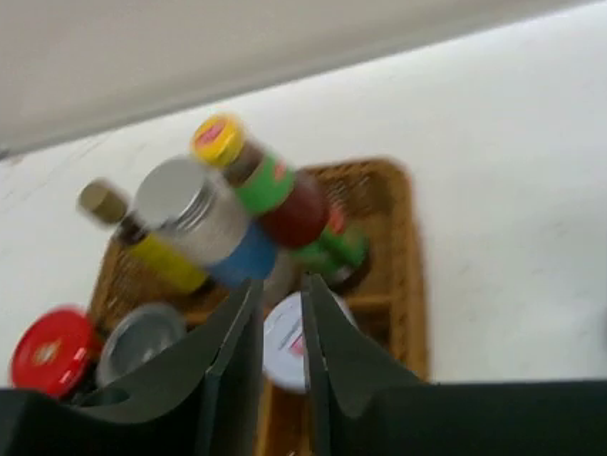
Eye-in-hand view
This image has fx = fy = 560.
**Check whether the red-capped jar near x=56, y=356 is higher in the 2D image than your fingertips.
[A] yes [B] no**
B

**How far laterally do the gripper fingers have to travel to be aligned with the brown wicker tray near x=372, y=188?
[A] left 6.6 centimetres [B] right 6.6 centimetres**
B

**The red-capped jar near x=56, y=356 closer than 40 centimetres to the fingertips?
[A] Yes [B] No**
A

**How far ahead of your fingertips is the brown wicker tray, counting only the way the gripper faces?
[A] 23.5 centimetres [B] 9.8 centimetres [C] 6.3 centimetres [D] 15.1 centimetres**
A

